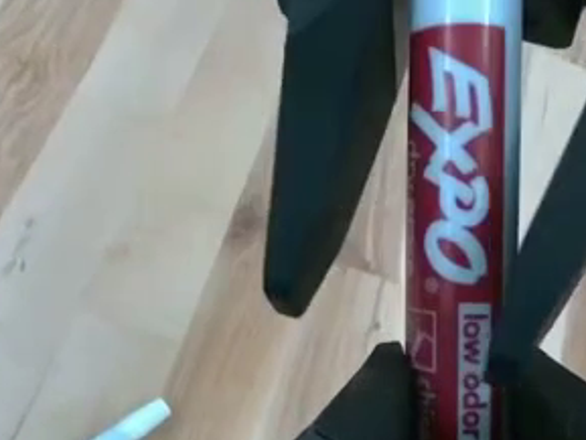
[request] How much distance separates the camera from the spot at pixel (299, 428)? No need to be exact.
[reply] Approx. 28 centimetres.
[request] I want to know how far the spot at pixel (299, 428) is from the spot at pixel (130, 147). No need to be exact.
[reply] Approx. 15 centimetres.
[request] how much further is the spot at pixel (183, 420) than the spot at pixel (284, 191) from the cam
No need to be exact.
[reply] Approx. 18 centimetres.
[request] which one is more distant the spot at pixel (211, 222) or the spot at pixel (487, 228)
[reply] The spot at pixel (211, 222).
